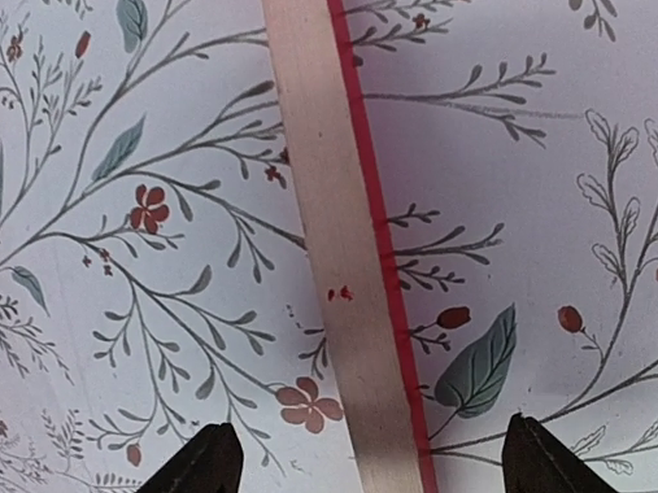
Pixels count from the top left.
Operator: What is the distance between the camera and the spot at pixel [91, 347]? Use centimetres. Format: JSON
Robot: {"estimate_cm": 14.4}
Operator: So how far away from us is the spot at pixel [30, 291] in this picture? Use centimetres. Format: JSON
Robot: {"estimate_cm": 15.1}
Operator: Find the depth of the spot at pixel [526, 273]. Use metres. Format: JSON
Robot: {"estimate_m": 0.102}
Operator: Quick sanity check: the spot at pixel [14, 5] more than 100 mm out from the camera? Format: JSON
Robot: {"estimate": true}
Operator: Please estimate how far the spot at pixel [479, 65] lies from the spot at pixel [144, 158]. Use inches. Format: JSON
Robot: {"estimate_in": 4.0}
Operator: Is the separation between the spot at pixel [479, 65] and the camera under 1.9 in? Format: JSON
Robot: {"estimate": false}
